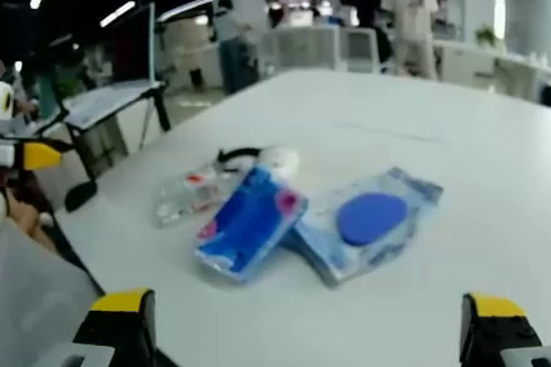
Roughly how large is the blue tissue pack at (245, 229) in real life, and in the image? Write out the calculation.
Real span ≈ 13.5 cm
Endpoints: (214, 268), (284, 182)
Span in pixels = √((284 - 214)² + (268 - 182)²) = 111 px
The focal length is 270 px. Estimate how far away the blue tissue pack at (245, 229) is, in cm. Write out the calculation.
Depth = focal length × real span / span in pixels = 270 × 13.5 / 111 = 32.8 cm
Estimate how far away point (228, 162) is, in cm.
51.2
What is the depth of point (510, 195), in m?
0.35
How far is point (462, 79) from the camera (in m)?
2.55
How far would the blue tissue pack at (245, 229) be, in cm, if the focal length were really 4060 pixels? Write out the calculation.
Depth = focal length × real span / span in pixels = 4060 × 13.5 / 111 = 493.8 cm
